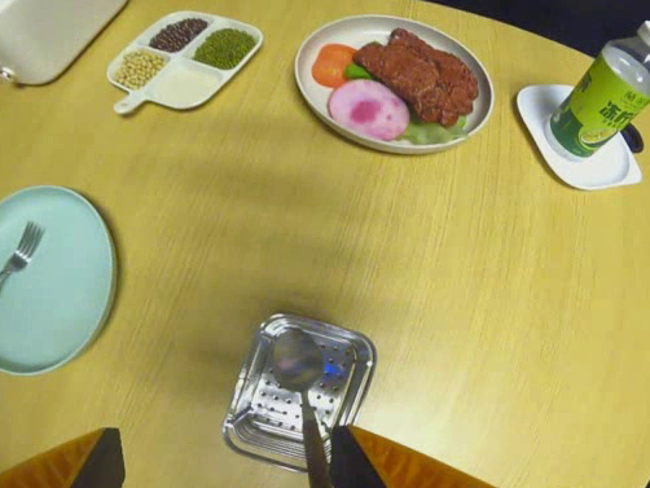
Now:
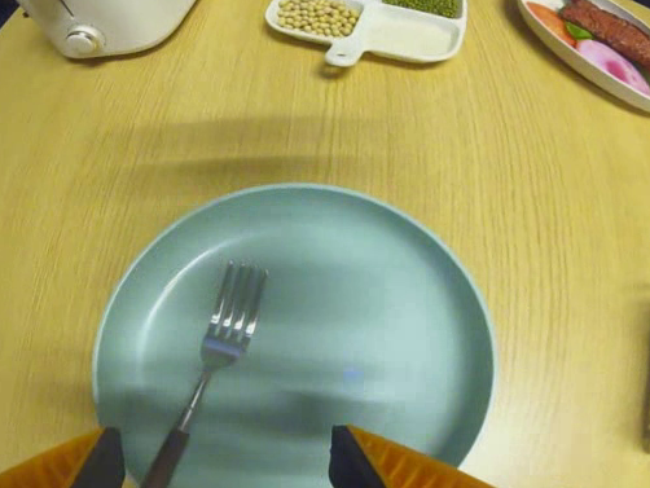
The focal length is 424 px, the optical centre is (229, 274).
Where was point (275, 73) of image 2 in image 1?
[101, 106]
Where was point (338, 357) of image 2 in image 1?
[55, 280]
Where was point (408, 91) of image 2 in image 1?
[166, 128]
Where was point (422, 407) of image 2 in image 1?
[82, 315]
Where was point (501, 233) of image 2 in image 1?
[166, 228]
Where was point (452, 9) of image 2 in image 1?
[236, 60]
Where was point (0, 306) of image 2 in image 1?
out of view
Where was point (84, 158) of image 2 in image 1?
out of view
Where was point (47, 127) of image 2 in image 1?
out of view
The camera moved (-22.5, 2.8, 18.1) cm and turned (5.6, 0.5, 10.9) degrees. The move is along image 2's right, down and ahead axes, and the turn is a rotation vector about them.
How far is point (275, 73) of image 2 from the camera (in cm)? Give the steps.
In image 1: (101, 106)
Lens distortion: too large to triangulate
Depth ≈ 28.1 cm
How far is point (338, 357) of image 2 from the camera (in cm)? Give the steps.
In image 1: (55, 280)
Lens distortion: too large to triangulate
Depth ≈ 21.0 cm
